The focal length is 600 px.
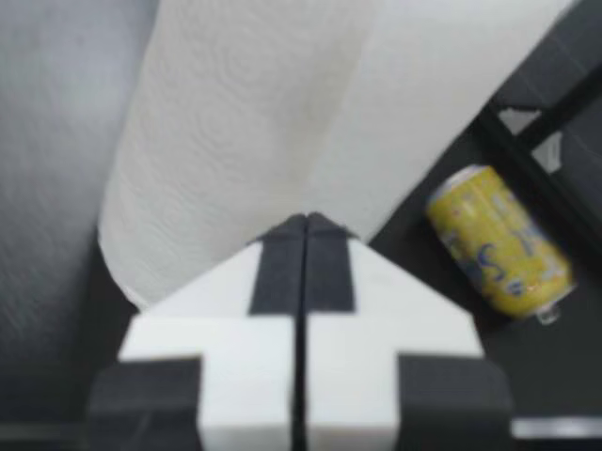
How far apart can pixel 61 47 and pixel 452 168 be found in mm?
355

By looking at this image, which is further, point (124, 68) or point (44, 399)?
point (124, 68)

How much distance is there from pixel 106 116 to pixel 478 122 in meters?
0.378

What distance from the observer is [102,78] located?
454 mm

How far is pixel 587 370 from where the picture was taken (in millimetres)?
492

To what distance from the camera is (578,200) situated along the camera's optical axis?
1.927ft

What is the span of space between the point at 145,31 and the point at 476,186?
30.0 centimetres

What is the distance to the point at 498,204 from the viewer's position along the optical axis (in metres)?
0.460

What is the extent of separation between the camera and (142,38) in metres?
0.496

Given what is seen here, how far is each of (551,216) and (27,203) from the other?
1.536 ft

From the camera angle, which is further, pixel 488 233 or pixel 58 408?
pixel 488 233

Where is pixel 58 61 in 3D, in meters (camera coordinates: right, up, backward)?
(-0.178, 0.129, -0.445)

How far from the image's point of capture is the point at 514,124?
0.617 metres

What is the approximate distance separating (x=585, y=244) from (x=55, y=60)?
19.68 inches

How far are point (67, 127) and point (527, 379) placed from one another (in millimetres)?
386

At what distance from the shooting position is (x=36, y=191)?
37.9 cm

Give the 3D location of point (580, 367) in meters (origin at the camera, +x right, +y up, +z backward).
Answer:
(0.232, -0.110, -0.490)

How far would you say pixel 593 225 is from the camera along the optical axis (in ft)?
1.896

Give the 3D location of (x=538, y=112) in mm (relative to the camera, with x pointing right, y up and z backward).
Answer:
(242, 123, -604)

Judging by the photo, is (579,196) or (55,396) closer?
(55,396)

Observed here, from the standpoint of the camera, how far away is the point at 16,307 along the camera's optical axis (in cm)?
33.6
